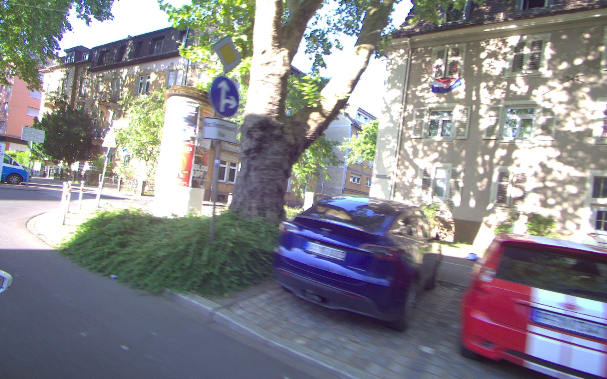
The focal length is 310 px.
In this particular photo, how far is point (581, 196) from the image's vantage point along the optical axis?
12767mm

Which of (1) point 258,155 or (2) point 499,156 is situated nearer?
(1) point 258,155

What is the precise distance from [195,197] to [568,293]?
28.9 feet

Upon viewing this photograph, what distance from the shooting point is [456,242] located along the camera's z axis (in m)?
14.9

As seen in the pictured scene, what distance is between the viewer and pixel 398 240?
3721mm

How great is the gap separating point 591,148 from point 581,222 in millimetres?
2939

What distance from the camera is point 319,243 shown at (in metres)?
3.75

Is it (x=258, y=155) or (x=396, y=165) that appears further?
(x=396, y=165)

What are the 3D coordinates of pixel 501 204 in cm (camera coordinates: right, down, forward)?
(886, 30, 1405)

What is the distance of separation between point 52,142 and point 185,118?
27729 mm

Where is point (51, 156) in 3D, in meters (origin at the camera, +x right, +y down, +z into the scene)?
(-23.79, -3.75, 29.27)

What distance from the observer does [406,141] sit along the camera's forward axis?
1653 cm

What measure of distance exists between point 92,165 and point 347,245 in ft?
109

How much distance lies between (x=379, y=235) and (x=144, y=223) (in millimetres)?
4952

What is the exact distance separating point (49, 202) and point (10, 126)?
49827mm

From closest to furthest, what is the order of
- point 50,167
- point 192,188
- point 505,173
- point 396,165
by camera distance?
1. point 192,188
2. point 505,173
3. point 396,165
4. point 50,167

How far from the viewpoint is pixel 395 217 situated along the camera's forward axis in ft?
13.3

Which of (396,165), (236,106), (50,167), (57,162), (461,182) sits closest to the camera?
(236,106)

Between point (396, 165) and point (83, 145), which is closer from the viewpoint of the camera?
point (396, 165)

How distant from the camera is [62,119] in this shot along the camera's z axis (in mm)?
30299

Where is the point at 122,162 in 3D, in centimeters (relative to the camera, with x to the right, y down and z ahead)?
(-1521, -284, 2600)

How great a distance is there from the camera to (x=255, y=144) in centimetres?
634

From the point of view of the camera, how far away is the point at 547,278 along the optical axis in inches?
115
